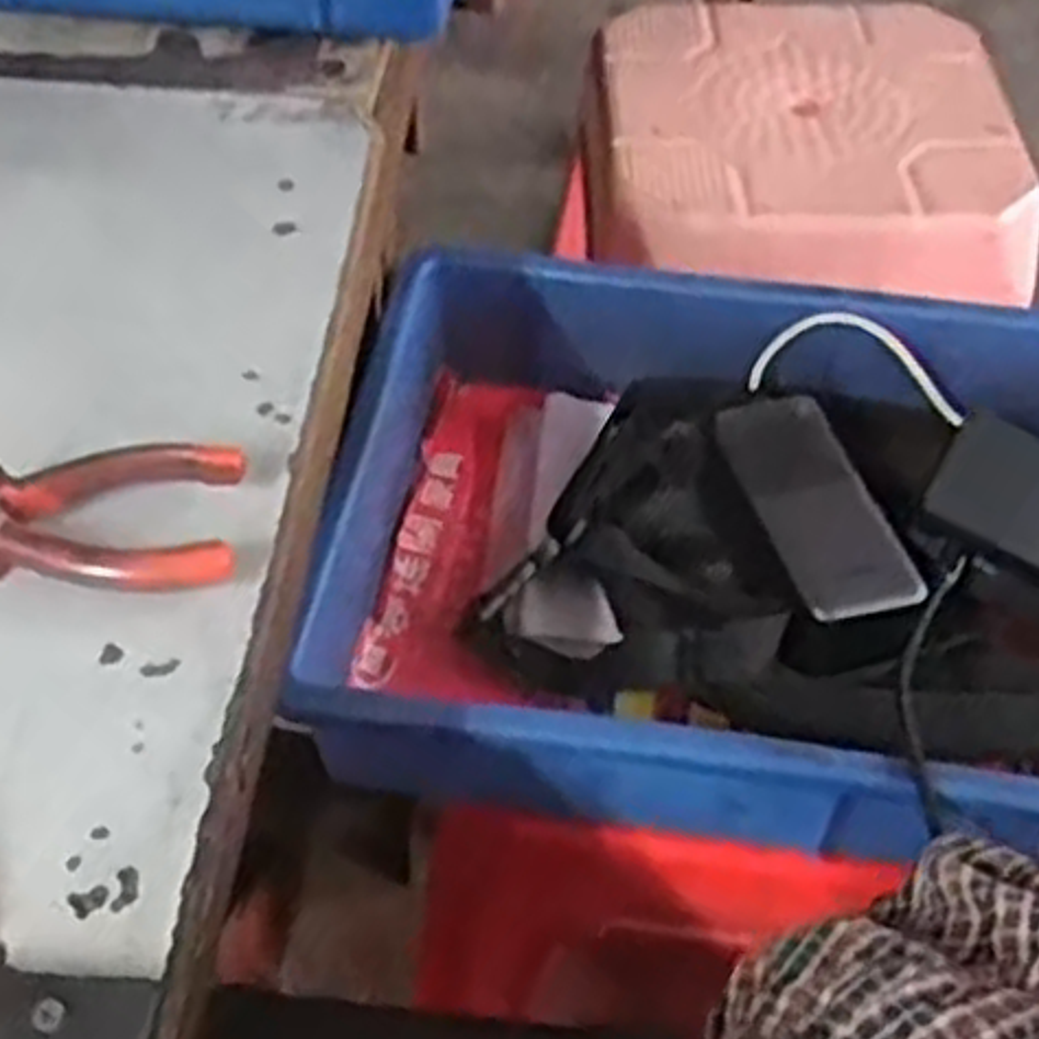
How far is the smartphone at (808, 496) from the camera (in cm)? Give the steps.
Edges: (746, 397), (875, 617)
Physical span across the line of sight ~ 11.5 cm
Span in pixels = sqrt((875 - 746)**2 + (617 - 397)**2) = 255 px
Focal length ~ 1340 px
Distance = focal length * physical span / span in pixels = 1340 * 11.5 / 255 = 60.4 cm
